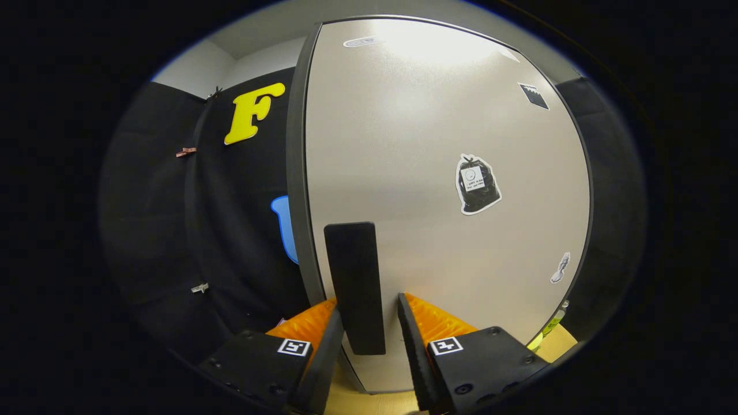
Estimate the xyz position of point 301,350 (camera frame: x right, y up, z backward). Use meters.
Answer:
(-0.034, -0.074, -0.062)

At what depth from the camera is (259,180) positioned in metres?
0.62

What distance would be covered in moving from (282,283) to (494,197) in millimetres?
761

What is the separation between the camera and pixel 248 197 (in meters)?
0.62

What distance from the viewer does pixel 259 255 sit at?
0.62m

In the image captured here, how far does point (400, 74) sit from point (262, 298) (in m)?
0.90

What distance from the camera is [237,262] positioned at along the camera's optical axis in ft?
2.01

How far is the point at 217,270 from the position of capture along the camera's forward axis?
0.60 metres

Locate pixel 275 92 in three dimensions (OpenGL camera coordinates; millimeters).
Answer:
(-423, 613, -568)

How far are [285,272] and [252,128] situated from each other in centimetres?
68.6

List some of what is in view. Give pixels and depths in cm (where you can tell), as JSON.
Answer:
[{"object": "trash-bag sticker", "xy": [477, 184], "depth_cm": 14.0}, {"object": "shoe cabinet door", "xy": [426, 116]}]

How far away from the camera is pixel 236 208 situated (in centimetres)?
61.4

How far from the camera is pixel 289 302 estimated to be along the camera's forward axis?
2.104ft

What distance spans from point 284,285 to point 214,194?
0.53 meters

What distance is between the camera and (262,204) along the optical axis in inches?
24.80
